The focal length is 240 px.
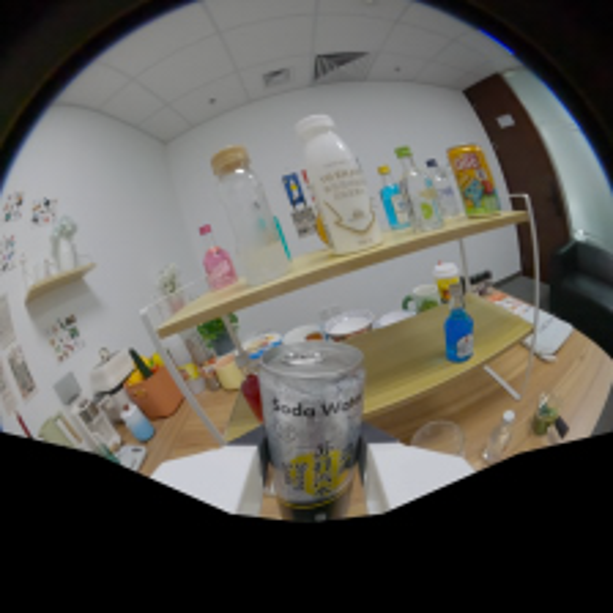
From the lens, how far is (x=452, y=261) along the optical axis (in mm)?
2020

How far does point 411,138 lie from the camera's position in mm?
1662

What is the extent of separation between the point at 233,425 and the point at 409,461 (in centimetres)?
28.3

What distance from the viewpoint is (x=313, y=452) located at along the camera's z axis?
92 millimetres

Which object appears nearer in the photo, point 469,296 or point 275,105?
point 469,296

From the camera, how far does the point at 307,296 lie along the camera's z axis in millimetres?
2105

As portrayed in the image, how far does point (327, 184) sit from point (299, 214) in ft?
5.969

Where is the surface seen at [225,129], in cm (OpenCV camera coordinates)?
(-73.5, -162.3, 161.9)

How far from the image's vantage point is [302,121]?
18.0 centimetres

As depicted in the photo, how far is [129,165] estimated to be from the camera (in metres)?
1.066

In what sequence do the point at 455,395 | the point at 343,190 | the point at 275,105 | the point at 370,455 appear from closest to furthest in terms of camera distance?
the point at 370,455 < the point at 343,190 < the point at 455,395 < the point at 275,105

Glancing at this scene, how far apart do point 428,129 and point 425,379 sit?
254.6 cm

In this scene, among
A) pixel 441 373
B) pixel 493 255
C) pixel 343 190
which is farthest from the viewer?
pixel 493 255

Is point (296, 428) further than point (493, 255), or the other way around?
point (493, 255)

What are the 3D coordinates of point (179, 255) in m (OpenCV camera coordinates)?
(-1.010, -0.416, 1.677)

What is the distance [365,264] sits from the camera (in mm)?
198

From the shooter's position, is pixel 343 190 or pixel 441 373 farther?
pixel 441 373

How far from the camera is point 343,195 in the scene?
0.636ft

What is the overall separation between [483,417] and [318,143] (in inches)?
18.51

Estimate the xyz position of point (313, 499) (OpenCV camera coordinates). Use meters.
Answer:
(0.003, 0.099, 0.094)

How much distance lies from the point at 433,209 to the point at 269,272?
177 millimetres

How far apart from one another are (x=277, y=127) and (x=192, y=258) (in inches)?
55.07

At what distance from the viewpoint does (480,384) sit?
14.54 inches
